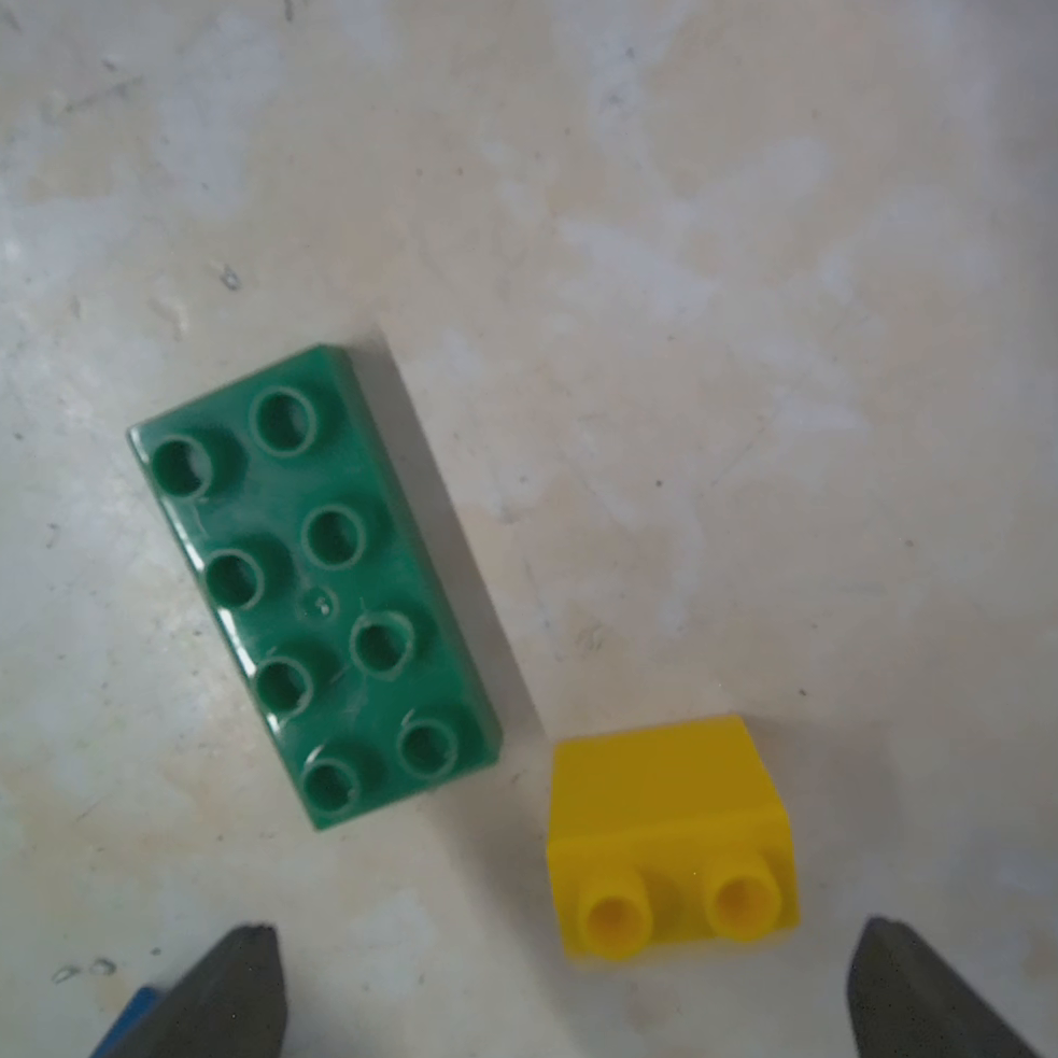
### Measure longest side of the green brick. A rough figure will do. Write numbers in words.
Six centimetres

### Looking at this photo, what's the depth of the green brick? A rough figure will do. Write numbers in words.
Ten centimetres

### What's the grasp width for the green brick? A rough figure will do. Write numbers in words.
Three centimetres

